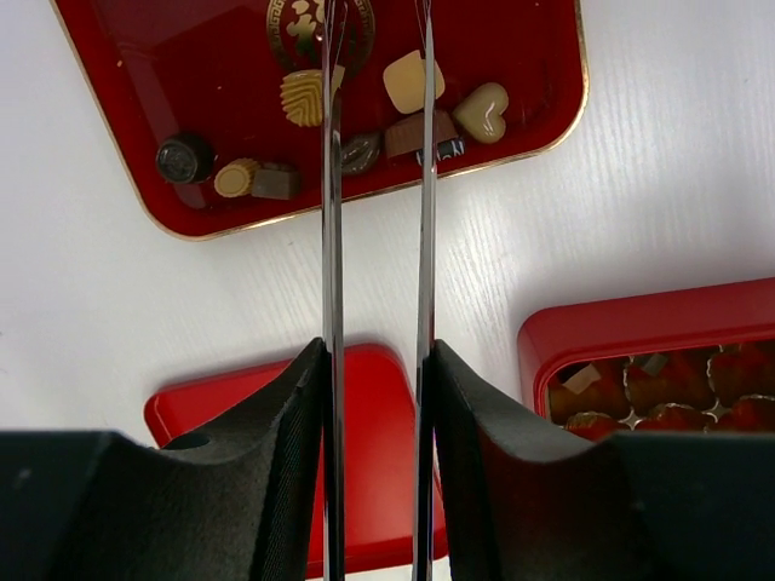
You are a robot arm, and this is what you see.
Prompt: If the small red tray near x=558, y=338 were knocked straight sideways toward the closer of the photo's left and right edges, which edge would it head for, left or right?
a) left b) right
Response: b) right

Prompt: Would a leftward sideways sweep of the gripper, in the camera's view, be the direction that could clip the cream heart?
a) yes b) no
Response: b) no

